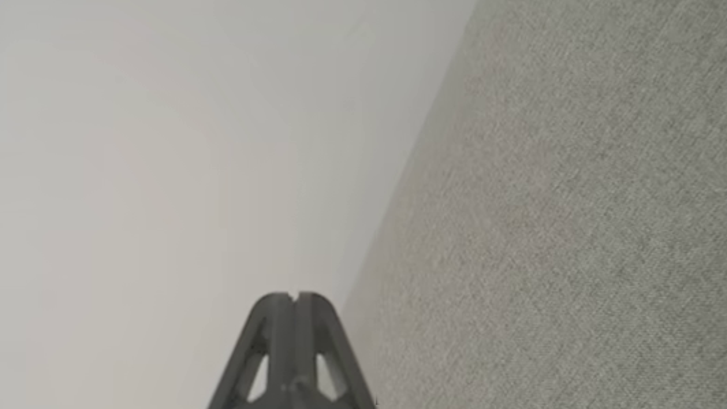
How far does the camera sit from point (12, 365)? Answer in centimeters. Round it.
62
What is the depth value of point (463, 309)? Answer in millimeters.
307
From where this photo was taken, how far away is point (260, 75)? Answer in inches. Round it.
23
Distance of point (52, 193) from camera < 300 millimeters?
no
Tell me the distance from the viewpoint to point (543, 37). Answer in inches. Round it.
12
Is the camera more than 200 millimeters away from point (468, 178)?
yes
